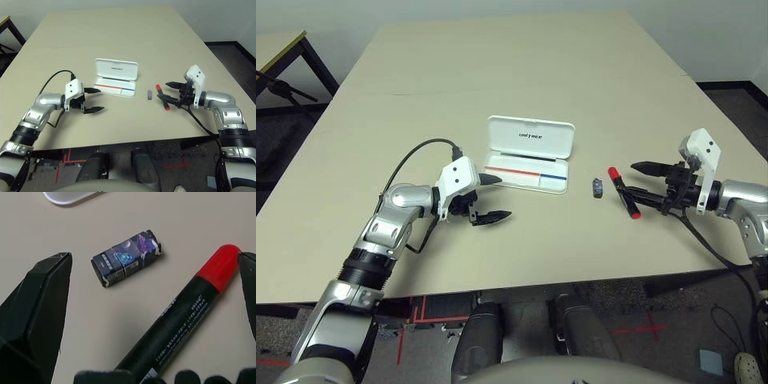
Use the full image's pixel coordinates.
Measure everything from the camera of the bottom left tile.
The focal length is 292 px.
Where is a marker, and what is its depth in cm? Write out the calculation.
Location: (184, 310)
Edge pixels: (171, 303), (197, 325)
Size in the image = sqrt((197 - 171)^2 + (325 - 303)^2) = 34 px
Real size ≈ 1.7 cm
Depth = focal length * real size / size in the image = 292 * 1.7 / 34 = 14.6 cm
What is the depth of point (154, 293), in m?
0.170
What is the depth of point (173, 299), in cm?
15.7
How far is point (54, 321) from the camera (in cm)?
9.8
